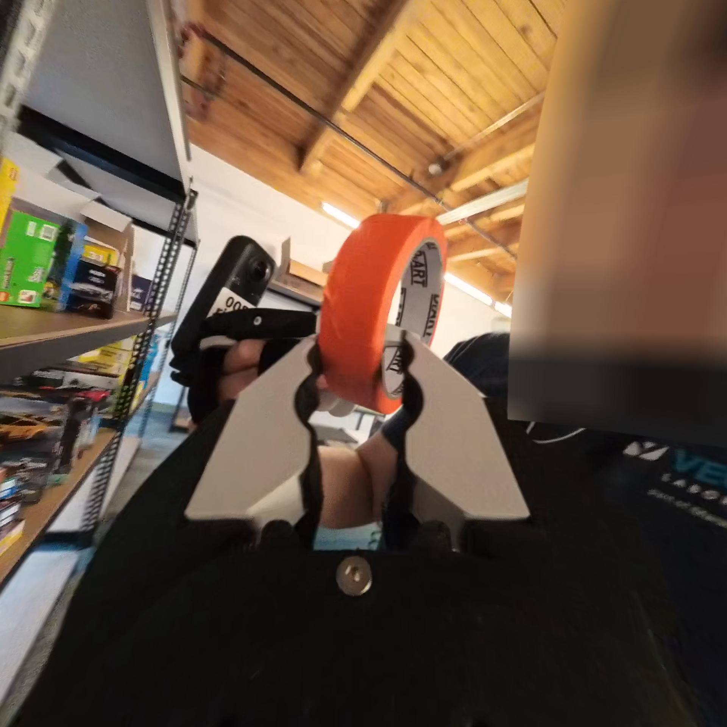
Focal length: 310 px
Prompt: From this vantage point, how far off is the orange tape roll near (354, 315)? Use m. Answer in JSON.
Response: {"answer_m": 0.11}

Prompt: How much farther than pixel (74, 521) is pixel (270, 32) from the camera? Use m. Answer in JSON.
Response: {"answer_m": 0.86}

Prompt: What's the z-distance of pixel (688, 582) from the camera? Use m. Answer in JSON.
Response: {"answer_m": 0.16}

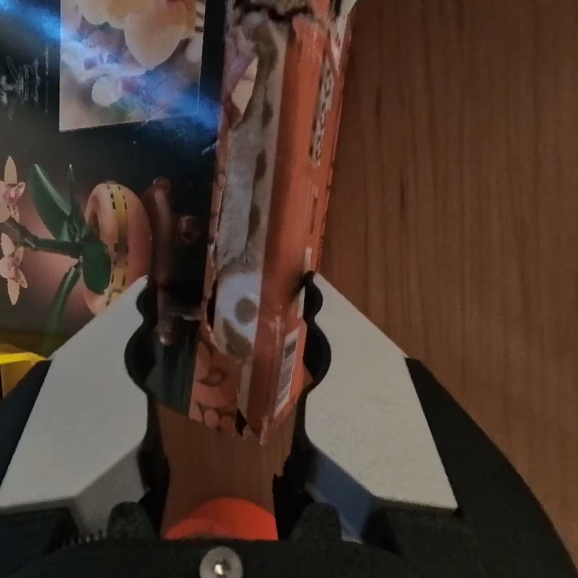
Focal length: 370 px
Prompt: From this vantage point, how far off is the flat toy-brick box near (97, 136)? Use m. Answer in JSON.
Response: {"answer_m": 0.16}

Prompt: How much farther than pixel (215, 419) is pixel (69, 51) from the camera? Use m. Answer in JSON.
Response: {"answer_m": 0.03}

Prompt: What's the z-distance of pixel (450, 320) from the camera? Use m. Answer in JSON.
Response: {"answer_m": 0.16}

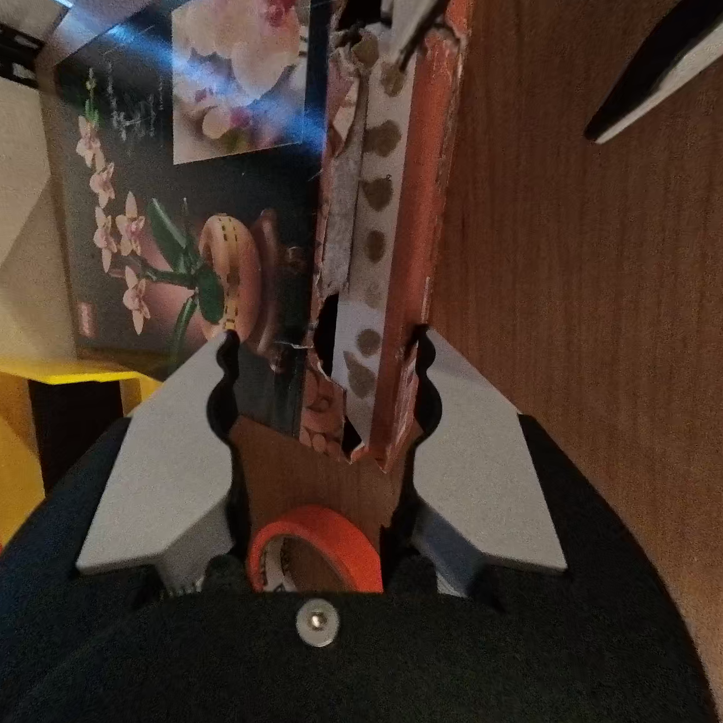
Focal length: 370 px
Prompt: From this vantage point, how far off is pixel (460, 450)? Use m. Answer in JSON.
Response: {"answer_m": 0.08}

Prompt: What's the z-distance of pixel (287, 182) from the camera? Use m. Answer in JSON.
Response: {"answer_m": 0.14}

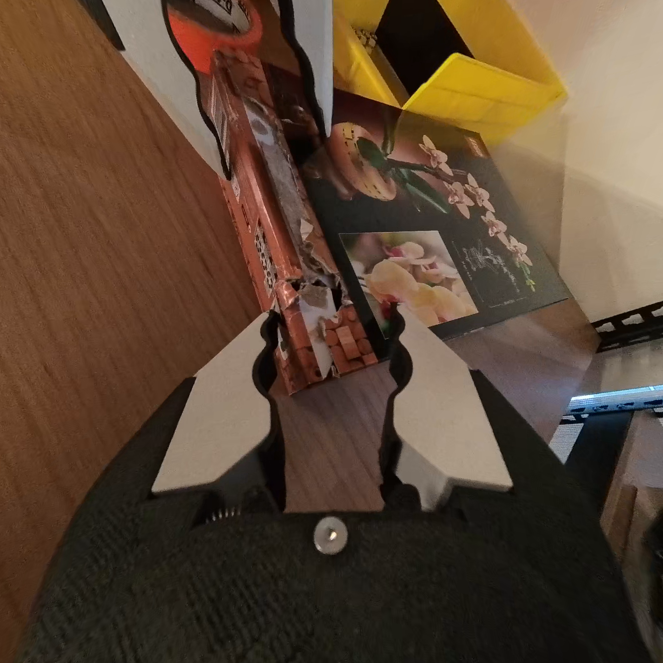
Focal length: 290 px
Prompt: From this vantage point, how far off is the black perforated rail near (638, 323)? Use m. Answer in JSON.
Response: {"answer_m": 0.38}

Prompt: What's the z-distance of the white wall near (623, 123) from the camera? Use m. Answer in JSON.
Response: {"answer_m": 0.34}

